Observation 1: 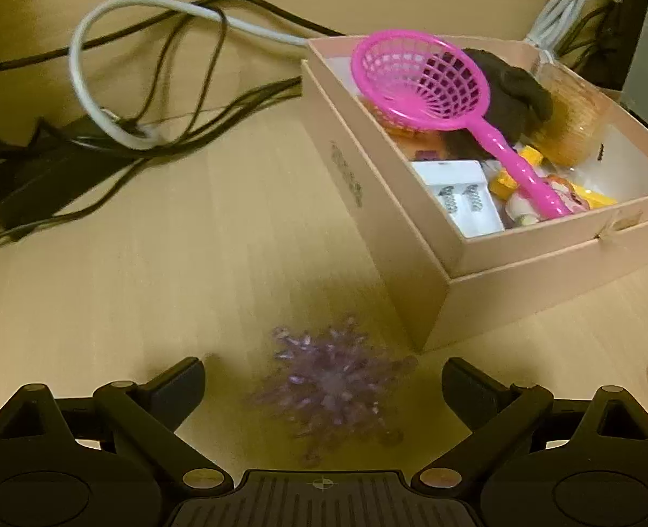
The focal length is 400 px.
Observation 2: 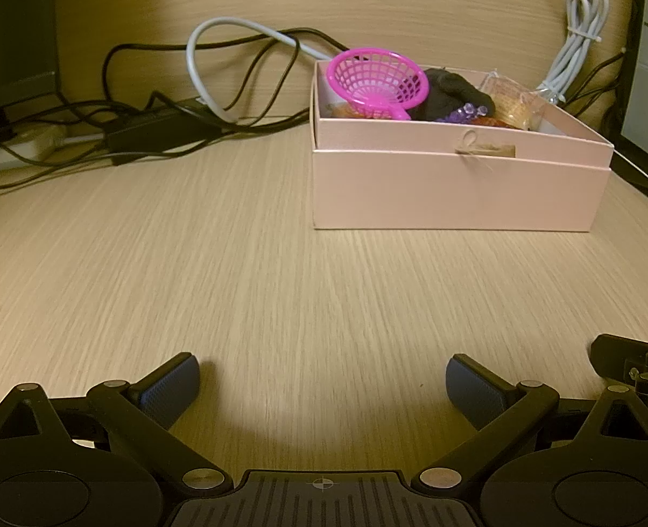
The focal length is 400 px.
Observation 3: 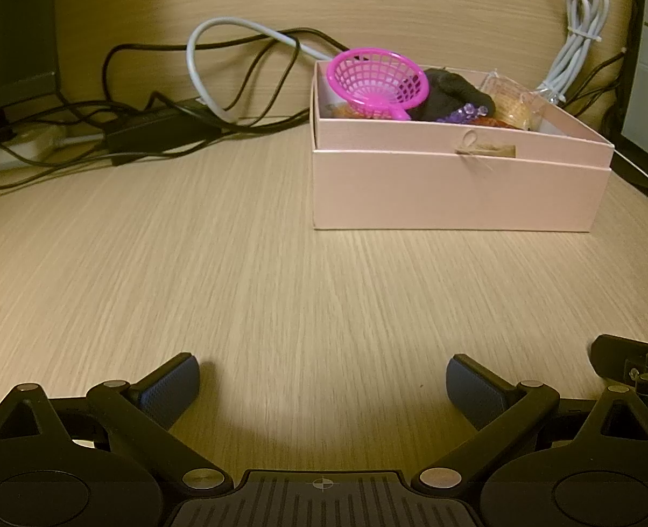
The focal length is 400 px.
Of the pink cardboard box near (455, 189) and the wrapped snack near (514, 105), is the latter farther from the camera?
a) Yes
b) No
a
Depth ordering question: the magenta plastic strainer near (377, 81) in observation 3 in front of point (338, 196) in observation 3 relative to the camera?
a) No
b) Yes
a
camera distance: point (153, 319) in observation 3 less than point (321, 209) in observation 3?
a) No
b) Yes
b
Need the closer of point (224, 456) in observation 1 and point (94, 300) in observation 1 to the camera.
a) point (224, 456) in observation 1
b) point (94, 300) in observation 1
a
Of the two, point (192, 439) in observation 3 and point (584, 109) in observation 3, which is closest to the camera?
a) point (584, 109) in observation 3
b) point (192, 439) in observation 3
b
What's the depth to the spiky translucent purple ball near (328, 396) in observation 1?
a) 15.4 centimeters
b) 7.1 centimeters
a
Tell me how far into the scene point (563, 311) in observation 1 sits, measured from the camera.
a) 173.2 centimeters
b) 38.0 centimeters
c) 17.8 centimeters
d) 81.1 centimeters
c
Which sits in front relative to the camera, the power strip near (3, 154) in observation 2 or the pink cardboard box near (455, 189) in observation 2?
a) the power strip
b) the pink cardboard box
b
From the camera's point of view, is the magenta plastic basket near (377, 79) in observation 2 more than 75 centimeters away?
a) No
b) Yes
a
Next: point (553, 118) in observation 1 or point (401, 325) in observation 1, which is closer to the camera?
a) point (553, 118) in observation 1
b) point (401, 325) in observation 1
b
